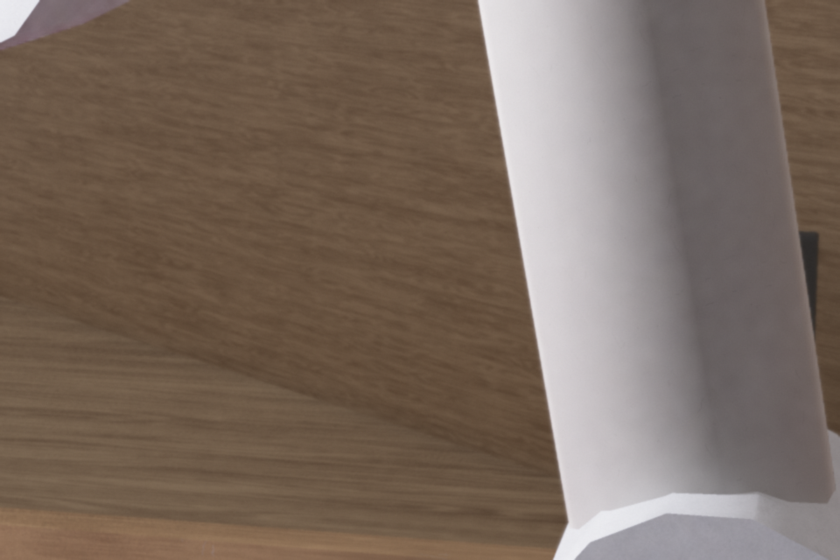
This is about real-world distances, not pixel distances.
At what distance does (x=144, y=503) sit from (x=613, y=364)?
315.3cm

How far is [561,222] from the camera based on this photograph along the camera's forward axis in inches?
22.78

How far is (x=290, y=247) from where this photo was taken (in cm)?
425.1

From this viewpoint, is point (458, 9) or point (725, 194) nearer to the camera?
point (725, 194)

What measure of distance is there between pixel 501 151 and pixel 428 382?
0.513 m

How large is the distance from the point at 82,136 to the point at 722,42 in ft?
14.045

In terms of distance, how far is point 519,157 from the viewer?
58.8cm

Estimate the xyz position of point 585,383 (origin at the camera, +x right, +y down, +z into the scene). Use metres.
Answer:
(0.047, 0.029, 0.589)

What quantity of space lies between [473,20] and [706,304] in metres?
3.206

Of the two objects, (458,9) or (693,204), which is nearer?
(693,204)

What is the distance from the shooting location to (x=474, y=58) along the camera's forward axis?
375.8cm

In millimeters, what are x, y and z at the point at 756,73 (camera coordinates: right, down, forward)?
(92, -57, 575)

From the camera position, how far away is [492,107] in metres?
3.746

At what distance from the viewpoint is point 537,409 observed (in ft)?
12.432

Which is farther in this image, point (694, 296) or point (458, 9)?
point (458, 9)

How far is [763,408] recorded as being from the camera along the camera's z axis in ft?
1.911

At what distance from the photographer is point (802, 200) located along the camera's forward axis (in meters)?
3.265

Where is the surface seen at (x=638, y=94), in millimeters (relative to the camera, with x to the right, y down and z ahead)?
(58, -50, 561)

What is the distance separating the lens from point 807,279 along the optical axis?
2.938 m

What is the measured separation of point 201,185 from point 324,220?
1.328ft

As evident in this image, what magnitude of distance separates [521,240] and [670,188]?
0.060 m
